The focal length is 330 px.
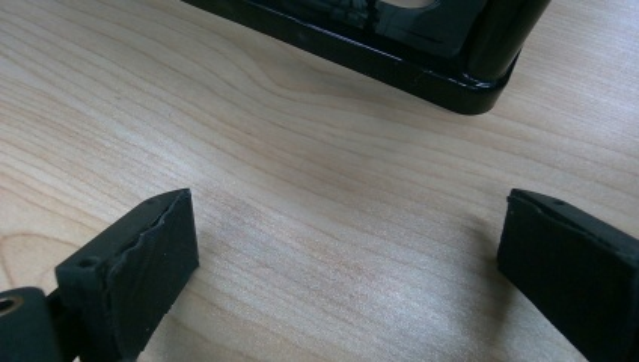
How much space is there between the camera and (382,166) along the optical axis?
0.114m

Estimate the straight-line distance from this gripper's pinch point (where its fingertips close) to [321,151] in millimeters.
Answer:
19

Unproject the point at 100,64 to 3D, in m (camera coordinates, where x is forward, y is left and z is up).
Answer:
(0.137, 0.092, 0.049)

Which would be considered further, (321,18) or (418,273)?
(321,18)

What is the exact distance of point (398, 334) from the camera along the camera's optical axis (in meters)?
0.090

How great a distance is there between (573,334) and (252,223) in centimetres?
8.5

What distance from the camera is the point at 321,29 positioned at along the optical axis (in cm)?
12.9

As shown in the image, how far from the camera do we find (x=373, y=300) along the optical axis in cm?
9.4

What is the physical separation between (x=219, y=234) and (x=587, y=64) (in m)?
0.161

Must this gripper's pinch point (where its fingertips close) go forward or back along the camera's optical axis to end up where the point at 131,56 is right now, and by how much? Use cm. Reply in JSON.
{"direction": "forward", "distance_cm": 2.6}

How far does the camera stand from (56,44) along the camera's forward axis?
14.2cm

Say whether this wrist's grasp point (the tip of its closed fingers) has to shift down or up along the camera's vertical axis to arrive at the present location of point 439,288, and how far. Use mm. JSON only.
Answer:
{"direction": "down", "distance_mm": 25}

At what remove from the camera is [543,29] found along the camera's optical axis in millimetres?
145

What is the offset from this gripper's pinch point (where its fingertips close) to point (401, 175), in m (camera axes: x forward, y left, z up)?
(0.000, -0.020, 0.008)

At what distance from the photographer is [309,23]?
13.1 cm

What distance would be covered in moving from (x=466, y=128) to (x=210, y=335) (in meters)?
0.110

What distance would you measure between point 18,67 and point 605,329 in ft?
0.682

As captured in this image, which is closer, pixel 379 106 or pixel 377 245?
pixel 377 245

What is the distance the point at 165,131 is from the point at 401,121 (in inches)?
3.48

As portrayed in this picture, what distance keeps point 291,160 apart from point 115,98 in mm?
76

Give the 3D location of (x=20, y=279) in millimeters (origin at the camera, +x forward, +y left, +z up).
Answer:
(98, 89, -30)

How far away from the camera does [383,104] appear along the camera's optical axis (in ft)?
0.415

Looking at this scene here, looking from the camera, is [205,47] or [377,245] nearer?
[377,245]

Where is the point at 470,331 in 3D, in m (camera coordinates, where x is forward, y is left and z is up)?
(0.091, -0.042, -0.042)

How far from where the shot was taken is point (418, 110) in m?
0.125
